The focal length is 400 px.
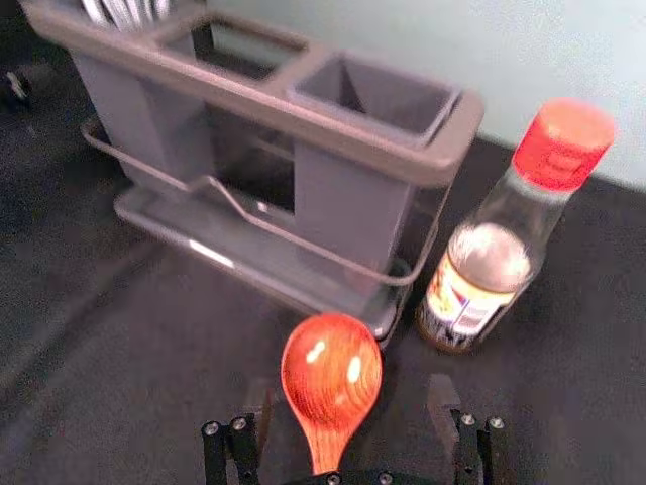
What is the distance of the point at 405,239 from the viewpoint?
0.333m

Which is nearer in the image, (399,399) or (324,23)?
(399,399)

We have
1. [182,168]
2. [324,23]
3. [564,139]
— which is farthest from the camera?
[324,23]

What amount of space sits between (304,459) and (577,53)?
2.219 ft

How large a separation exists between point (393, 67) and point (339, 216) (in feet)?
0.249

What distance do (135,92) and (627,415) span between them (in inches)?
14.17

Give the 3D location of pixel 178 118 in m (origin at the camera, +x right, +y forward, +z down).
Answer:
(-0.088, 0.243, -0.077)

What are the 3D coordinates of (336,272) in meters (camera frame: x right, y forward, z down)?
(0.009, 0.246, 0.018)

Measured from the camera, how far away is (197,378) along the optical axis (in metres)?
0.254

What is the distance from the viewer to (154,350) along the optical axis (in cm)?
26.2

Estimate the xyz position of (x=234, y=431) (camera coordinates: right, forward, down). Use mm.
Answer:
(-30, 134, 64)

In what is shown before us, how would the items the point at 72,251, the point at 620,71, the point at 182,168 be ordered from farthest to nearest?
the point at 620,71, the point at 72,251, the point at 182,168

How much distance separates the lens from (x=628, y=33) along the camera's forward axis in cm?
55.1

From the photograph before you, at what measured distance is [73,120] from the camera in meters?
0.402

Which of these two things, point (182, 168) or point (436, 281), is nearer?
point (436, 281)

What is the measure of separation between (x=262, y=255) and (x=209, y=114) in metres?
0.105

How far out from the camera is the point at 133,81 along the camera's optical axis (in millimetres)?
212

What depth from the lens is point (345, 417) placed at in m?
0.228

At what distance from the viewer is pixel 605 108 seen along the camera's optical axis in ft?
2.059

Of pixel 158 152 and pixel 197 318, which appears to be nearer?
pixel 158 152

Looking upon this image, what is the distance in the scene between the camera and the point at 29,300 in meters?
0.278

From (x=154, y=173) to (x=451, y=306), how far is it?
0.651ft

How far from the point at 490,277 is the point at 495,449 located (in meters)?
0.092
